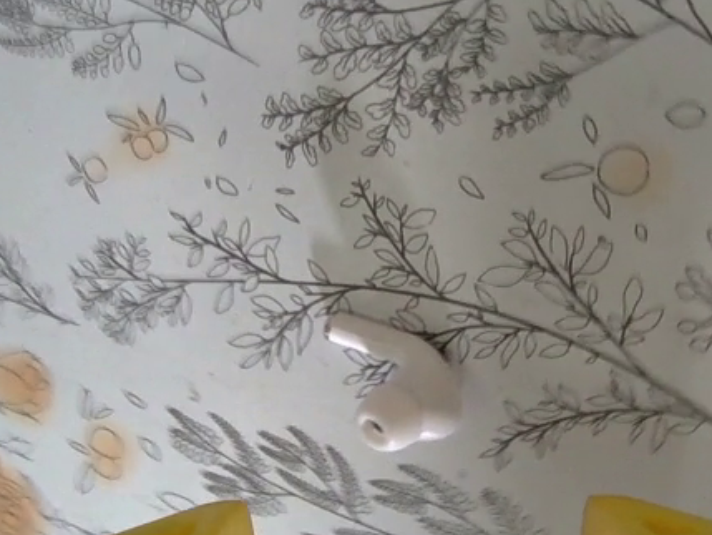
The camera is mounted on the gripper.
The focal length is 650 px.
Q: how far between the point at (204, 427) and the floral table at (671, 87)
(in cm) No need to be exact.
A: 12
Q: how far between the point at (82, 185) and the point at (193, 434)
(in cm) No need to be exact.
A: 6
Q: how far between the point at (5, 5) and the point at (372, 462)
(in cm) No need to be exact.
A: 12
